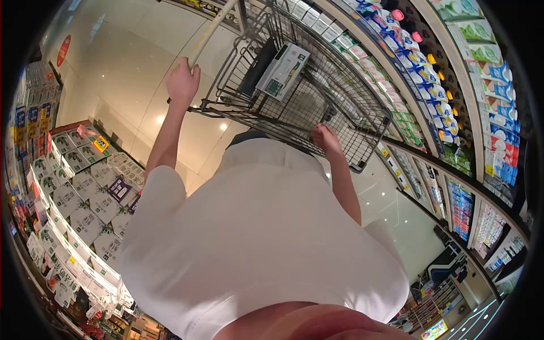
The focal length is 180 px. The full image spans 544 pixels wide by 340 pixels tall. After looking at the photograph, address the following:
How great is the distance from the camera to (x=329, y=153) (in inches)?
22.07

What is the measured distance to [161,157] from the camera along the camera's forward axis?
0.358 meters

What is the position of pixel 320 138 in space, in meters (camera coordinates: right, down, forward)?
(0.191, -0.129, 0.650)

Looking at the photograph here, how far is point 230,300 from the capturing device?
5.18 inches

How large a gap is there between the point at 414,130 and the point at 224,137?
4.507ft

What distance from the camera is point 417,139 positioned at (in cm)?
69.3

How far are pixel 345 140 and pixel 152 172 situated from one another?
0.965m

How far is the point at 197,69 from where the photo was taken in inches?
16.52

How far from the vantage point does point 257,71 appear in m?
0.655

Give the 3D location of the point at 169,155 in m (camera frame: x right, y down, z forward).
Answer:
(-0.252, -0.039, 0.382)

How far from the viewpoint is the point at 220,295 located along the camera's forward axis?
13.4cm

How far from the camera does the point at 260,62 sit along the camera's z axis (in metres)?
0.626

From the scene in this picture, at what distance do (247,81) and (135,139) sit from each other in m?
1.313

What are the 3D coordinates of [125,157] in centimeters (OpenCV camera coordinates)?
(-138.1, -13.1, 122.7)

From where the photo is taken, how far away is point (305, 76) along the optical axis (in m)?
0.905
